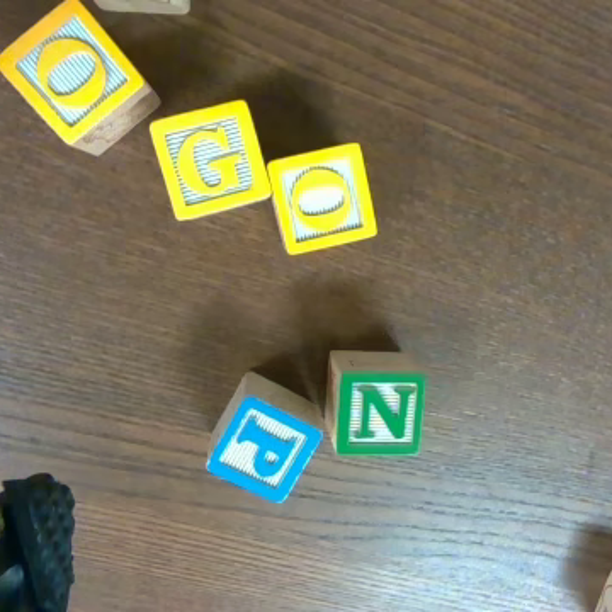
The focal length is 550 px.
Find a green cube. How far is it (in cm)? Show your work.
Location: (374, 379)
Edge pixels: (328, 403), (424, 403)
Size in the image = 424 - 328 = 96 px
Actual size ≈ 3.3 cm
Distance from the camera = focal length × actual size / size in the image = 550 × 3.3 / 96 = 18.9 cm
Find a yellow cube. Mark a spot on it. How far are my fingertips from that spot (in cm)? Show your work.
Where the fingertips would meet: at (338, 502), depth ≈ 9.5 cm
Yellow cube: at (322, 201), depth ≈ 17.5 cm
Forward = object depth - fingertip depth = 17.5 - 9.5 = 8.0 cm
Right of the fingertips ≈ -0.6 cm
Down from the fingertips ≈ -6.7 cm
Straight-line distance = √(forward² + right² + down²) = √(8.0² + (-0.6)² + (-6.7)²) = 10.5 cm
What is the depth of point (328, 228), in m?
0.177
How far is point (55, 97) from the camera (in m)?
0.159
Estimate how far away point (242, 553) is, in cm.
22.4
